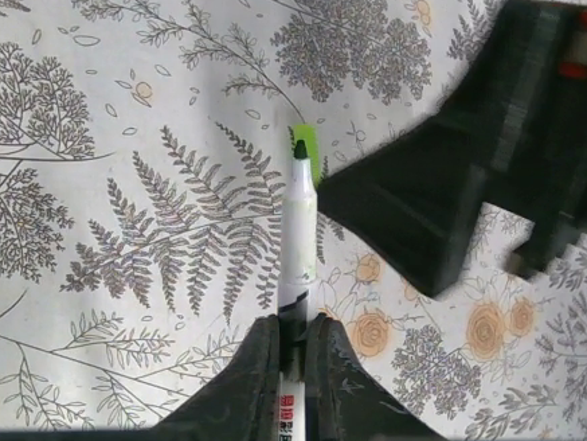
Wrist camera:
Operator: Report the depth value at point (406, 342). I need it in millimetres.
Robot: Looks like 359 millimetres.
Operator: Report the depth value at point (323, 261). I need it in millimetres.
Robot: Looks like 329 millimetres.
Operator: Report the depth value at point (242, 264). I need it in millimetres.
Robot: Looks like 302 millimetres.
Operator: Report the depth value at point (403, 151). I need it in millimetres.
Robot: Looks like 213 millimetres.
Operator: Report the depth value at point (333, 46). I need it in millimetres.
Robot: Looks like 343 millimetres.
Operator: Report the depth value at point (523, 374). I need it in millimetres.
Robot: Looks like 420 millimetres.
